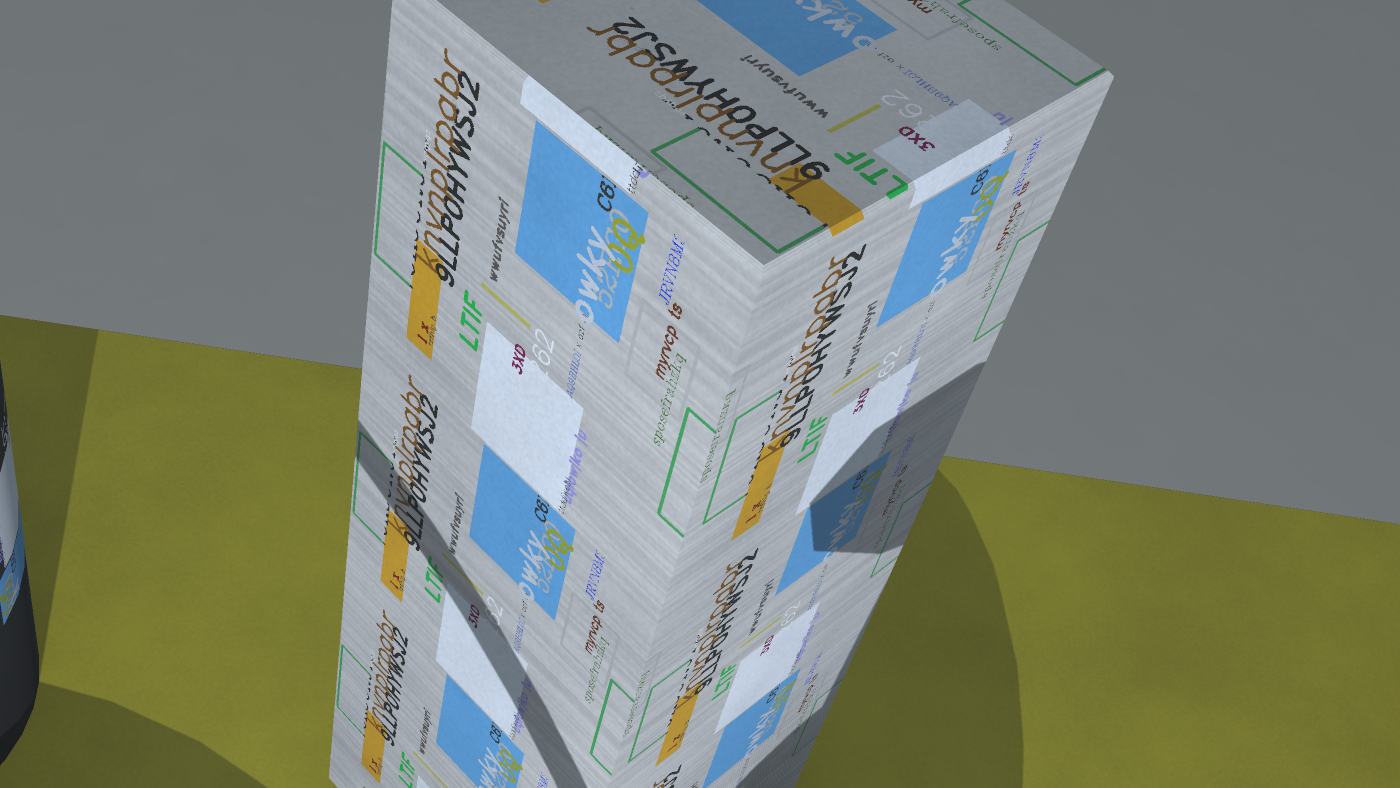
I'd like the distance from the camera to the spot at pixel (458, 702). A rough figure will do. Its depth is about 31 centimeters.
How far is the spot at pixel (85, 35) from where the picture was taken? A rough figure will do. Approximately 159 centimeters.
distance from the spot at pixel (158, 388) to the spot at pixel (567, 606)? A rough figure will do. Estimated: 21 centimeters.
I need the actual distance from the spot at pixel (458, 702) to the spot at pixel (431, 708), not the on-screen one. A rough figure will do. The distance is about 1 centimeter.
